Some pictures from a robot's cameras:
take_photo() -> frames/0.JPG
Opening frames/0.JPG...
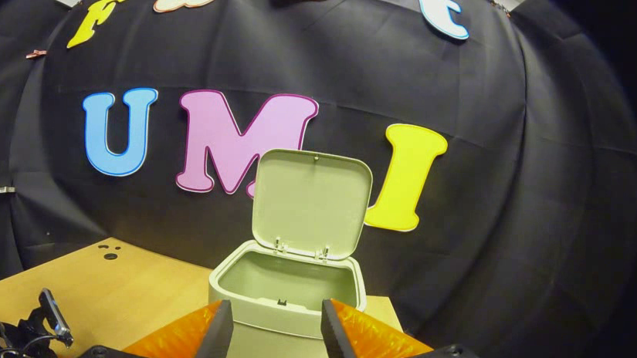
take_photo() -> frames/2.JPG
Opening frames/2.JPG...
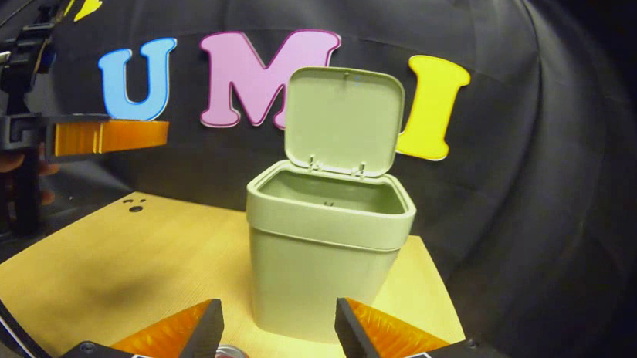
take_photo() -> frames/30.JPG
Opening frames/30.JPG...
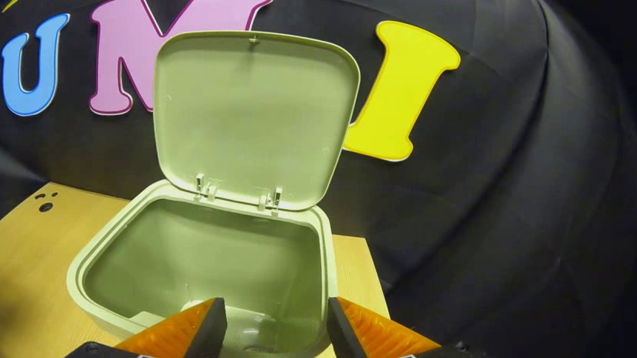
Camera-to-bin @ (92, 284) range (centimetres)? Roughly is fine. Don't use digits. eleven centimetres
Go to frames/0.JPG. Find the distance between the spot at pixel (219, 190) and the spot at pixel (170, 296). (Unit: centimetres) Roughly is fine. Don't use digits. thirty-six centimetres
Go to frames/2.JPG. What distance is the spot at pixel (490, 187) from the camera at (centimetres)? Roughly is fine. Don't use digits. sixty-one centimetres
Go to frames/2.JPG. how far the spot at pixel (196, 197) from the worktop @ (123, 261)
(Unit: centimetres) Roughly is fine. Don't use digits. thirty-six centimetres
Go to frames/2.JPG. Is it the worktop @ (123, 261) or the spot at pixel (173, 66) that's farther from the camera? the spot at pixel (173, 66)
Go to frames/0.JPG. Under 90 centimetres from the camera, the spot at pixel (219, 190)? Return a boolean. true
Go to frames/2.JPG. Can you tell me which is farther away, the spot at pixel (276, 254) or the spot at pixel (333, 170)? the spot at pixel (333, 170)
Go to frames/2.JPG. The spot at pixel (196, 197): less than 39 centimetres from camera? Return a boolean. false
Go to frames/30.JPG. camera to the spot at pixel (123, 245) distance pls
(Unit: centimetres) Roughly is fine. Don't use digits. seventeen centimetres
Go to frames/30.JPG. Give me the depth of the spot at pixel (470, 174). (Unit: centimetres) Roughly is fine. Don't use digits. fifty centimetres
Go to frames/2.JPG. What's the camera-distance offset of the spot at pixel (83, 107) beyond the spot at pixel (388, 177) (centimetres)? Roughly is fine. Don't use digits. eleven centimetres
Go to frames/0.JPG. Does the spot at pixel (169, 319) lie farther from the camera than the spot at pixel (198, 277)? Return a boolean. false
